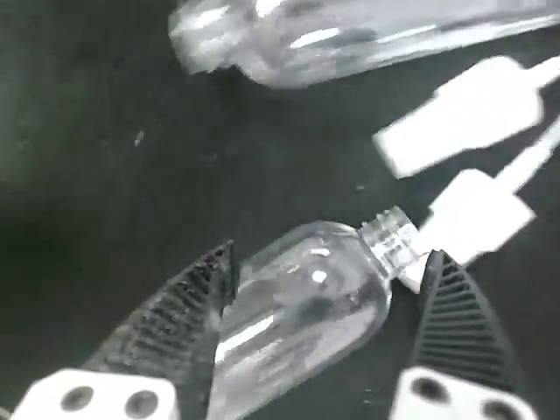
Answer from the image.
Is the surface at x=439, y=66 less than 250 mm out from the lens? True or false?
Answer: true
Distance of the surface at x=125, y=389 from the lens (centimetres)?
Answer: 7.5
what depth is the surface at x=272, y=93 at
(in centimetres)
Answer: 14.0
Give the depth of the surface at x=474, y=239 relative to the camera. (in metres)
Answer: 0.133
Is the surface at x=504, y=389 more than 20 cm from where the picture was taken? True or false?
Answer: false
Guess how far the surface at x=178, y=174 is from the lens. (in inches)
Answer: 5.9
